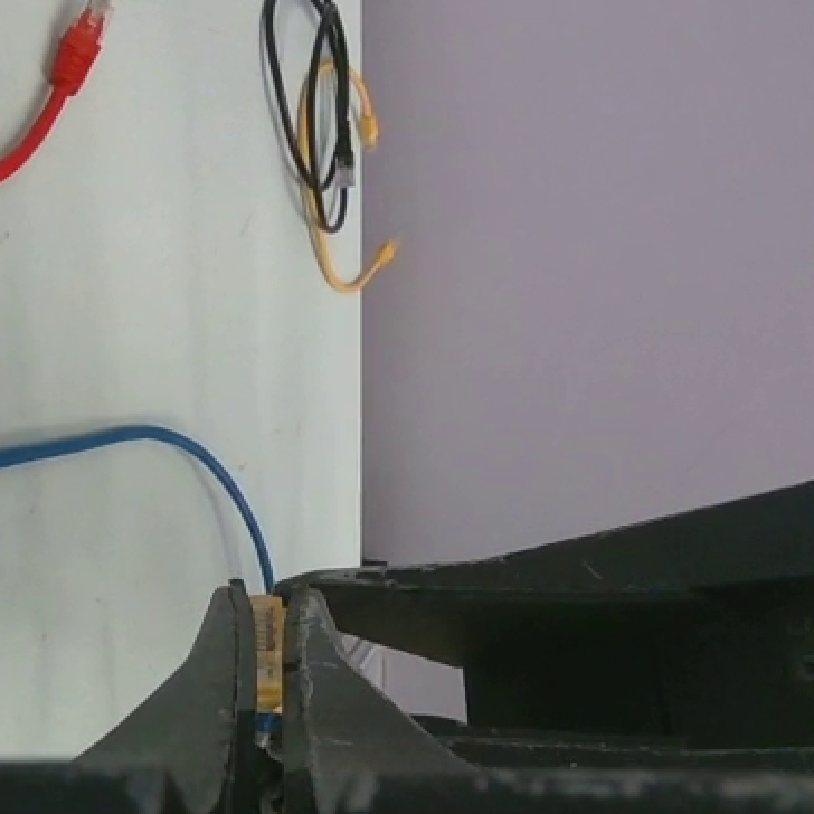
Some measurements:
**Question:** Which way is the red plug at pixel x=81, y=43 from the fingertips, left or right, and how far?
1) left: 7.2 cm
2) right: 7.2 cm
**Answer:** 1) left: 7.2 cm

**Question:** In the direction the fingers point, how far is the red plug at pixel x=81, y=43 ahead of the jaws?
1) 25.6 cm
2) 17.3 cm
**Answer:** 1) 25.6 cm

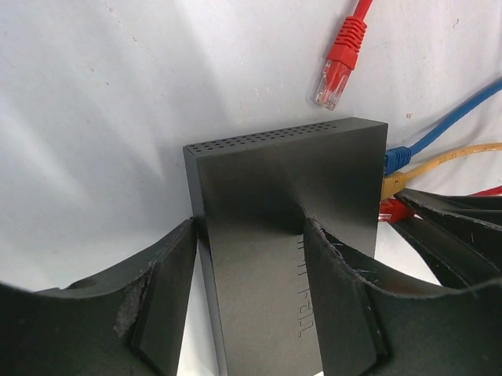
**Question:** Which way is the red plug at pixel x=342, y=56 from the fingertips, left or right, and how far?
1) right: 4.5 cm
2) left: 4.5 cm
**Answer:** 1) right: 4.5 cm

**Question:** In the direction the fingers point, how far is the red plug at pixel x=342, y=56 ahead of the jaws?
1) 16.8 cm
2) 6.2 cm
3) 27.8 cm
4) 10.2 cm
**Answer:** 2) 6.2 cm

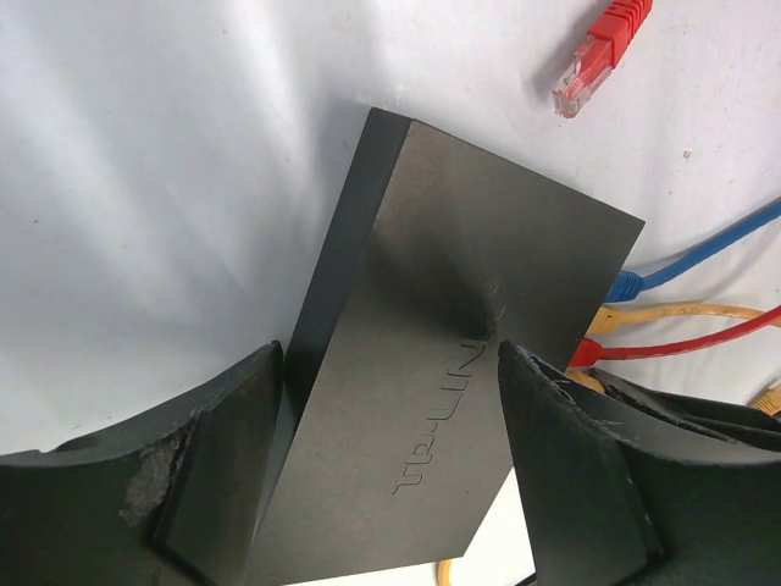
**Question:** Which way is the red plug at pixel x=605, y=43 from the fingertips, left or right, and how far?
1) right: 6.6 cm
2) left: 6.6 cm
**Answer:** 1) right: 6.6 cm

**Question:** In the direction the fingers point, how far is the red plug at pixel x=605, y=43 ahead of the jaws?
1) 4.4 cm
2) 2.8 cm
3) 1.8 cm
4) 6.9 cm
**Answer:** 4) 6.9 cm

